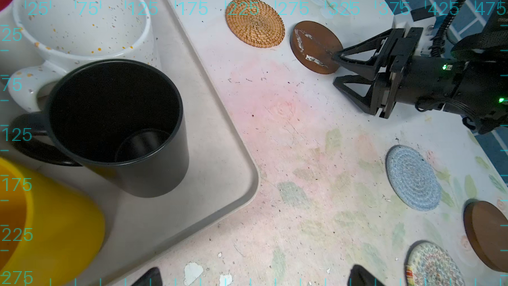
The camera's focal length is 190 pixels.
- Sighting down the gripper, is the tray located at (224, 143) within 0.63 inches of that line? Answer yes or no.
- no
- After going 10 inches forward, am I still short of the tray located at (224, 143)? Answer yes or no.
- no
